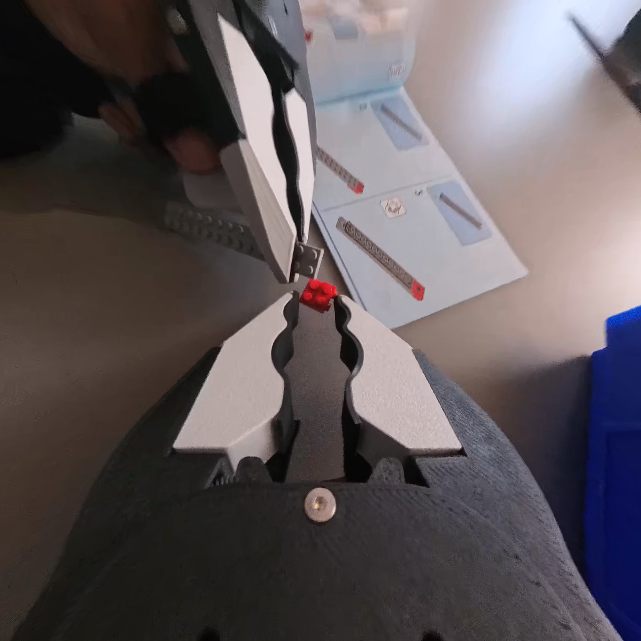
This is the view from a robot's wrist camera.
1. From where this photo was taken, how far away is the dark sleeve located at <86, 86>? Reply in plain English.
The depth at the dark sleeve located at <86, 86> is 15.4 centimetres.
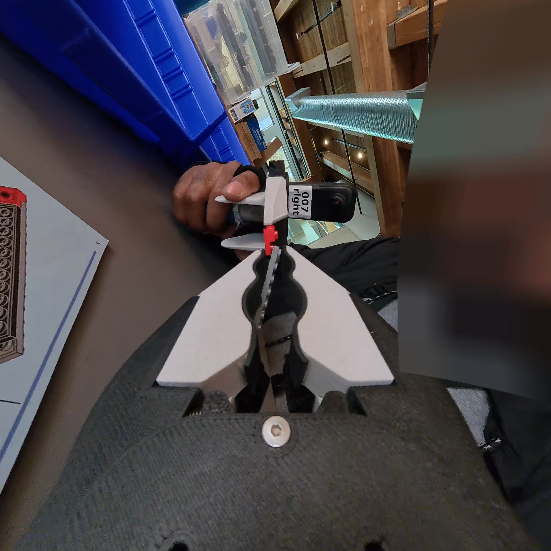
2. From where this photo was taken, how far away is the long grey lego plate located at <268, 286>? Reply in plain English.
The depth at the long grey lego plate located at <268, 286> is 13.5 centimetres.
